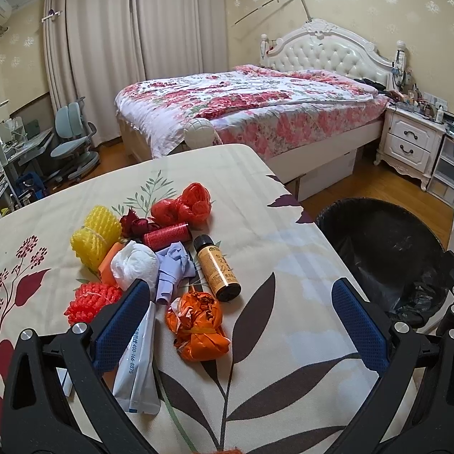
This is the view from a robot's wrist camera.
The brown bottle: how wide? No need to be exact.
Side to side, the width of the brown bottle is about 2 centimeters.
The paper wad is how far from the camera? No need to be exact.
The paper wad has a depth from the camera of 18 centimeters.
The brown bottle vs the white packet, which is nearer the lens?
Of the brown bottle and the white packet, the lower depth value goes to the white packet.
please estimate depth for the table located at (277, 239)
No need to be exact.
The camera is separated from the table by 24 centimeters.
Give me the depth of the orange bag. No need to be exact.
In camera coordinates, the orange bag has a depth of 14 centimeters.
